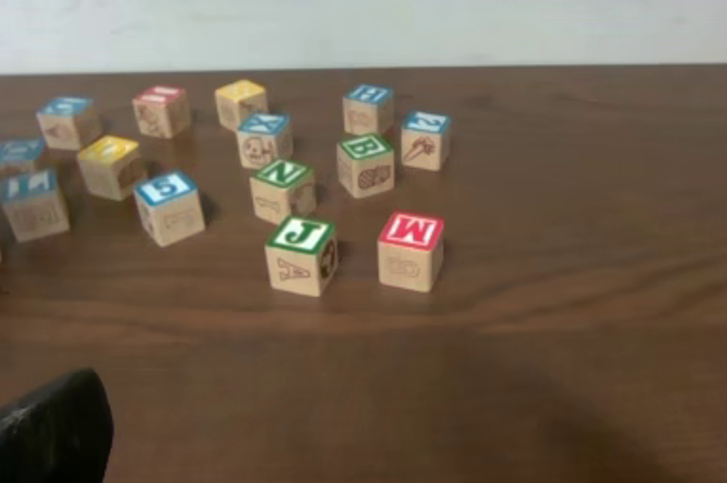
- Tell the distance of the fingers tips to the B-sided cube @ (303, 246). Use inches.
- 9.4 in
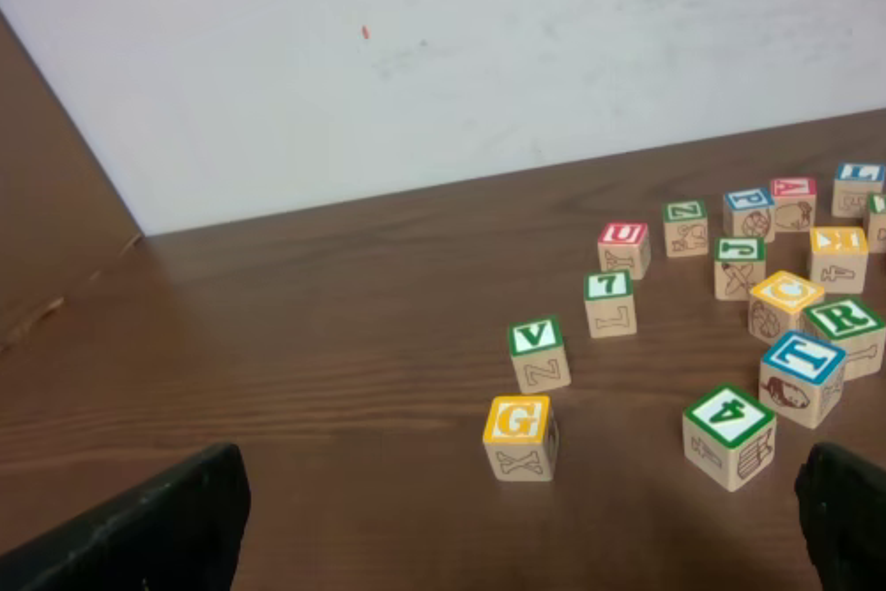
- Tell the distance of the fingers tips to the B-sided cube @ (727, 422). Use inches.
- 7.5 in
